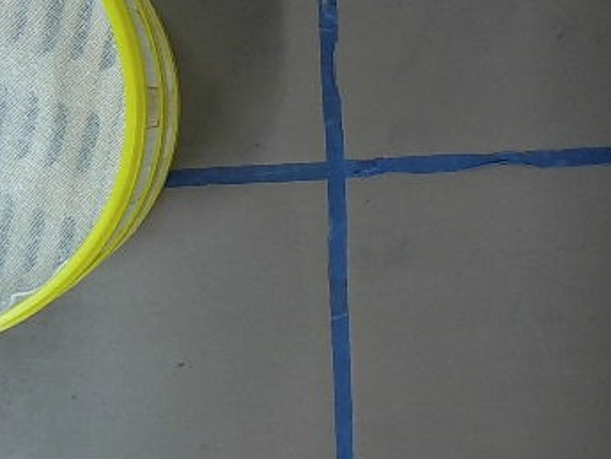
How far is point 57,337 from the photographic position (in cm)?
47.0

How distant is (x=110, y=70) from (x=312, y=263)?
16.7 cm

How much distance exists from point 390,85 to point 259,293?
0.137m

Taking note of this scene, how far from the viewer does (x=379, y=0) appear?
0.447 meters

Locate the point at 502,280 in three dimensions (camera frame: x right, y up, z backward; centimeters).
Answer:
(10.9, -2.9, -47.4)

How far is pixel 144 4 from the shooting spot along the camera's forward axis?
0.392m

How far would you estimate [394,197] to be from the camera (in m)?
0.464

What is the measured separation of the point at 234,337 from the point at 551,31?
24.2cm

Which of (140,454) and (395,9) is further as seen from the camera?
(140,454)

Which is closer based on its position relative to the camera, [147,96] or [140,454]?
[147,96]

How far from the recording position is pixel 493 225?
469mm

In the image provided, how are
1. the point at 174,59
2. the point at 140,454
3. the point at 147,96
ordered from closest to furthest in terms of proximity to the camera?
the point at 147,96 < the point at 174,59 < the point at 140,454

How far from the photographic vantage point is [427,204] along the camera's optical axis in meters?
0.466

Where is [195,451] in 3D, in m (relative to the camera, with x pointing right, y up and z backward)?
(-0.065, -0.130, -0.484)

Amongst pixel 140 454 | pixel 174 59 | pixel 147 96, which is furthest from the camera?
pixel 140 454

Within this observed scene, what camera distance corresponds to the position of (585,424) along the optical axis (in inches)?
19.26

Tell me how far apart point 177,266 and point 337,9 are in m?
0.167

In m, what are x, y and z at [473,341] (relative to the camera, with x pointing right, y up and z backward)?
(0.095, -0.063, -0.479)

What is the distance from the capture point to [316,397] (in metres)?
0.481

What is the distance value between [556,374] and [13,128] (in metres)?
0.326

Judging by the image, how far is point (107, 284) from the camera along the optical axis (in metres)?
0.466
